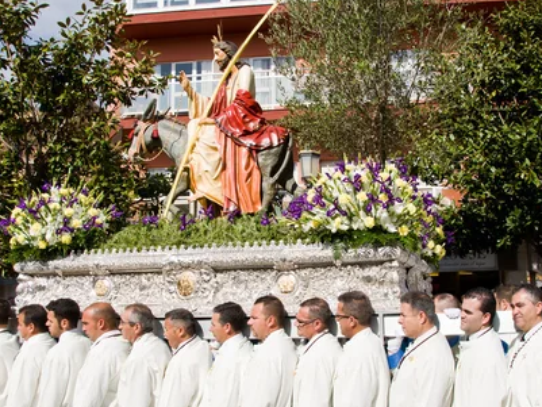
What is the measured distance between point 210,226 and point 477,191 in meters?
7.25

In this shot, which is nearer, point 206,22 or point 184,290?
point 184,290

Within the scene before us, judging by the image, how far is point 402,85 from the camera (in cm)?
1716

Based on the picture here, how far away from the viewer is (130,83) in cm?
1583

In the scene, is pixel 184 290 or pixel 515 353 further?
pixel 184 290

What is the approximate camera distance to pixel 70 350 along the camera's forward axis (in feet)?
21.4

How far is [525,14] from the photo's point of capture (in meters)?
16.3

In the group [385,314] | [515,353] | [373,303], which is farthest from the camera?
[373,303]

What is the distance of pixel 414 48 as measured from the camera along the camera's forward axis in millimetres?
17679

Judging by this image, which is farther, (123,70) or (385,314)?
(123,70)

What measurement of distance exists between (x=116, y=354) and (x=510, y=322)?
3.26 meters

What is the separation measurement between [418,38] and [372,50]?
8.85 feet

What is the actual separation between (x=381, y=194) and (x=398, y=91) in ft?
29.1

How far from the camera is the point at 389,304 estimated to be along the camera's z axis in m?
8.71

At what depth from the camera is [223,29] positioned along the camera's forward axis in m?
26.6

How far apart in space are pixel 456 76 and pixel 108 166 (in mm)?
7551

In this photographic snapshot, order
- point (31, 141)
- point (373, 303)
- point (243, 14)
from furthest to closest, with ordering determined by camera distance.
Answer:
point (243, 14)
point (31, 141)
point (373, 303)

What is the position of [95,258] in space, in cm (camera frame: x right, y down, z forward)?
(-232, 73, 1006)

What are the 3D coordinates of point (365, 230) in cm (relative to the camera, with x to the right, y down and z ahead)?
(109, 31, 881)

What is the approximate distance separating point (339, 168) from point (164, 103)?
14614 mm

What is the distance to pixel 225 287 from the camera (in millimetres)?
9567

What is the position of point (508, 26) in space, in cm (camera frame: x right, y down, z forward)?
(509, -378, 1658)

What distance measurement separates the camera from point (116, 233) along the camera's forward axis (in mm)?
10785
